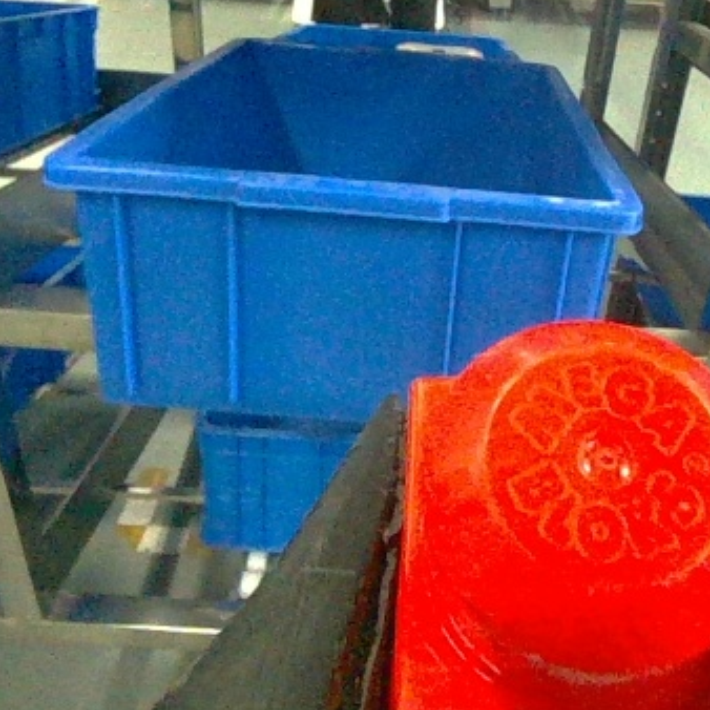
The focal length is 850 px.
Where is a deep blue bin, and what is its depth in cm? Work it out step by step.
Pixel: (318, 225)
Endpoints: (81, 217), (611, 251)
Span in the image = sqrt((611 - 81)**2 + (251 - 217)**2) = 531 px
Physical span ~ 31.6 cm
Distance = focal length * physical span / span in the image = 850 * 31.6 / 531 = 50.6 cm
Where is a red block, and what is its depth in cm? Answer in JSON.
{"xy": [589, 538], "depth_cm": 6.5}
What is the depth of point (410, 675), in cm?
6.8
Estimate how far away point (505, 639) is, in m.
0.066
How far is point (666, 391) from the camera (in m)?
0.069
